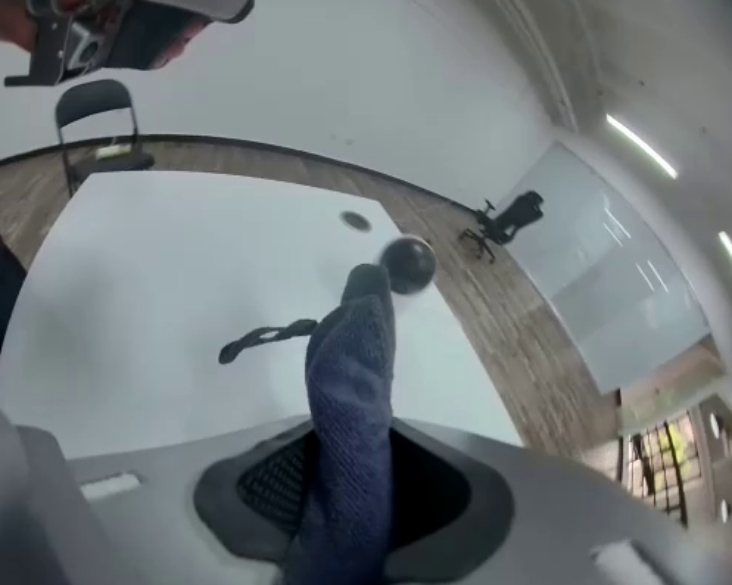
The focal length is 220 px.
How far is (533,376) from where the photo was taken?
1687 millimetres

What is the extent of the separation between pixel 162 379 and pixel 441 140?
3520 millimetres

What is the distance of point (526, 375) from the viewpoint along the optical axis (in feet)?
5.380

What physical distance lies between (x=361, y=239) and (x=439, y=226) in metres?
2.704

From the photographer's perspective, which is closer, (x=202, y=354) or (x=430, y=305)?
(x=202, y=354)

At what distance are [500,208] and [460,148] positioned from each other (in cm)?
169.0

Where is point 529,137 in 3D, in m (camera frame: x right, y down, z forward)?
(2.722, -2.609, 2.905)

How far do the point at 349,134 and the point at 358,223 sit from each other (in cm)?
253.2

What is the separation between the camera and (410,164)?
2882mm

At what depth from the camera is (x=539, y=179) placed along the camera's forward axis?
10.544 ft

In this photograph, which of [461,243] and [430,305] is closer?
[430,305]

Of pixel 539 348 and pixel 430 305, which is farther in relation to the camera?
pixel 539 348

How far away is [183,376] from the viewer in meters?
0.134

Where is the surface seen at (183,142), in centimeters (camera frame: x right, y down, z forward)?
(-172.4, -150.0, 156.9)

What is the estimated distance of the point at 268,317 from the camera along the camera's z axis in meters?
0.201

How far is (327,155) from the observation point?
2.407 metres

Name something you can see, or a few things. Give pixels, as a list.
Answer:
- cloth (354,411)

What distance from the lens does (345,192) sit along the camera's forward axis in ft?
7.093
